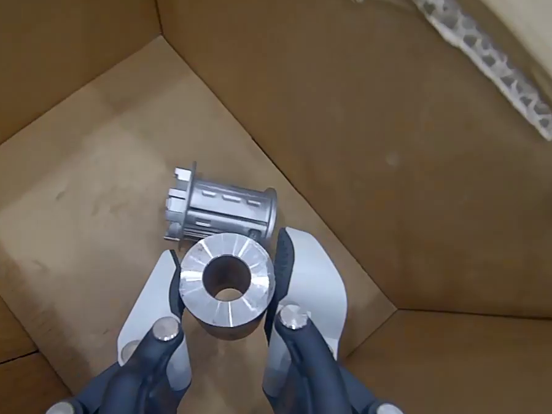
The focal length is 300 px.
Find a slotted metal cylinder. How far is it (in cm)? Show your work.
Pixel: (222, 212)
Edge pixels: (165, 201), (276, 208)
Apparent span = sqrt((276 - 165)^2 + (208 - 201)^2) = 111 px
True span ≈ 6.5 cm
Depth = focal length * true span / apparent span = 300 * 6.5 / 111 = 17.6 cm
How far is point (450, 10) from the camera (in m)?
0.08
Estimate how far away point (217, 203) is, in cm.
17.3
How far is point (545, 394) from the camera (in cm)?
9.3
